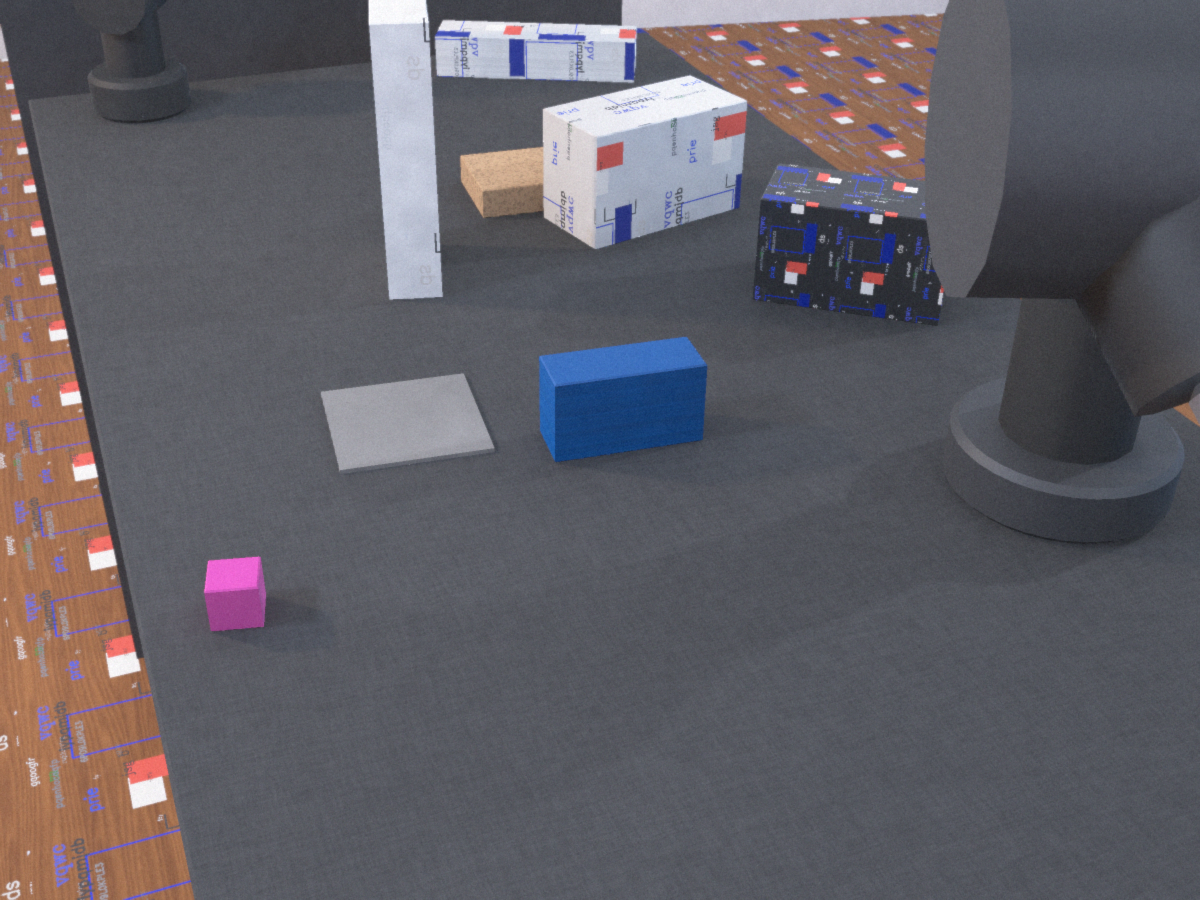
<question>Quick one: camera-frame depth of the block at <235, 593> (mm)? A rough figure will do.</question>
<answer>approx. 663 mm</answer>
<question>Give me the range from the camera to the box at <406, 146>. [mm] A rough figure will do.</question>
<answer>approx. 903 mm</answer>
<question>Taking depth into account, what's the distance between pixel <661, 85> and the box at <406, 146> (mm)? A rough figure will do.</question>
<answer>approx. 254 mm</answer>
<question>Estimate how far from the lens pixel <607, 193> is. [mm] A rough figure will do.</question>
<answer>approx. 1012 mm</answer>
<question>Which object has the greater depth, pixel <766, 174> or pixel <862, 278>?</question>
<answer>pixel <766, 174></answer>
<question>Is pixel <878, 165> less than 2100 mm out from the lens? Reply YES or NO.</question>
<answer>NO</answer>
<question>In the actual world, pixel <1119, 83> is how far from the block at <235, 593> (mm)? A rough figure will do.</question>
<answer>approx. 458 mm</answer>
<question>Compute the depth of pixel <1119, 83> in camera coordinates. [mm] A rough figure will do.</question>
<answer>approx. 353 mm</answer>
